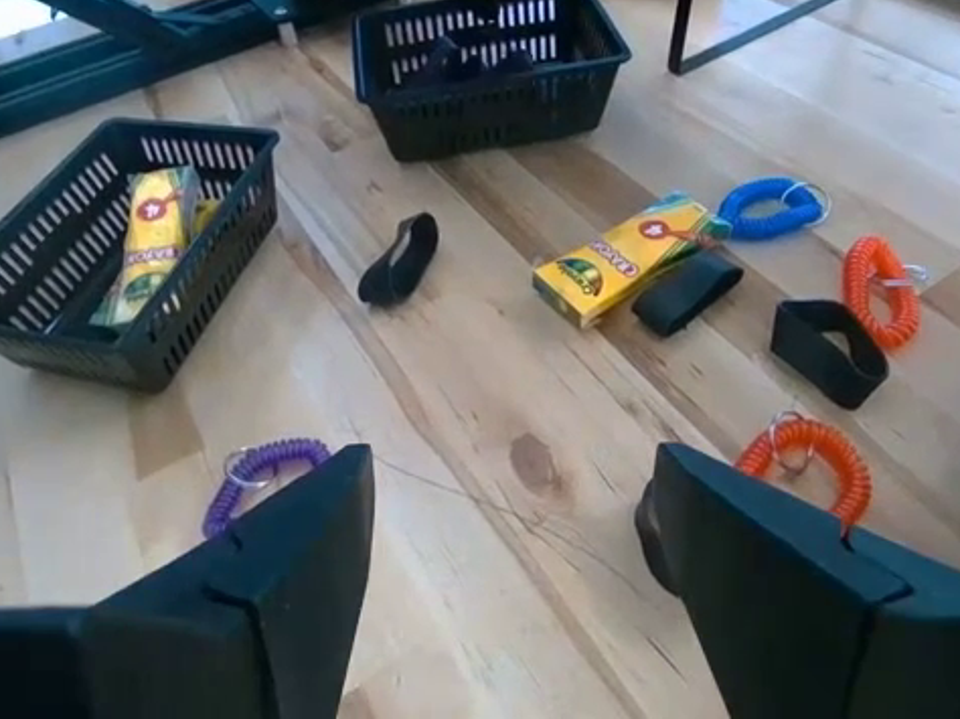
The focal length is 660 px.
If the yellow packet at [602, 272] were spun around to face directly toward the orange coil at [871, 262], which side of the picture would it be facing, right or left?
right
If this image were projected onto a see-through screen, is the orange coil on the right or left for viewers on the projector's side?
right
